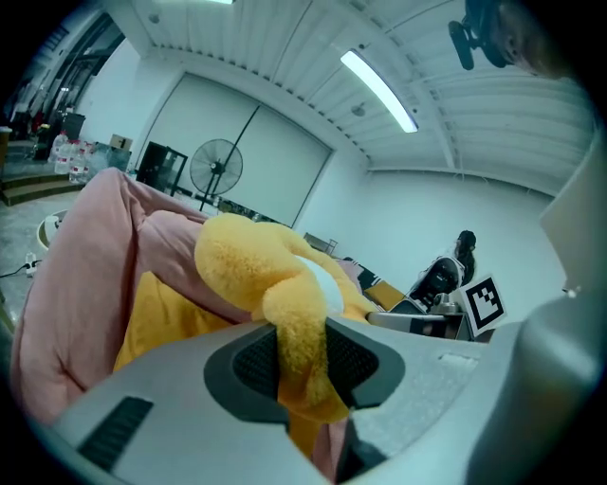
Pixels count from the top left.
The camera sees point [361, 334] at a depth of 7.4 cm.
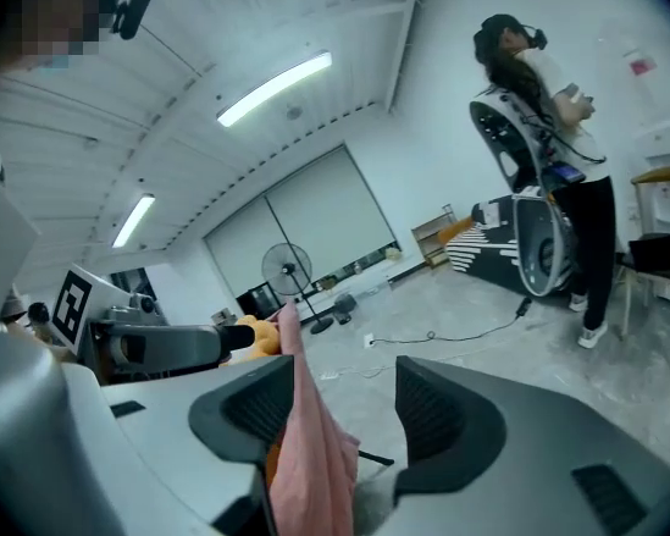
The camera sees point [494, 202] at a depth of 161.8 cm.
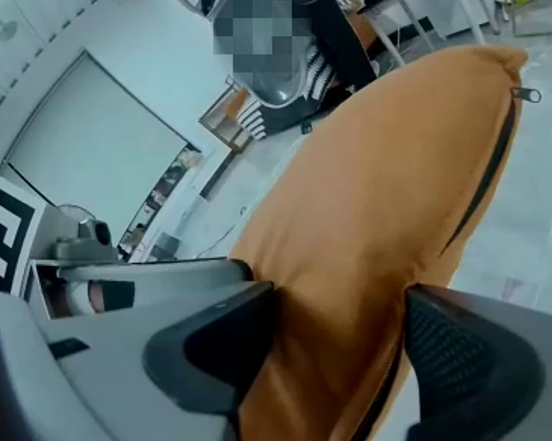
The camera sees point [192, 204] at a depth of 291.8 cm.
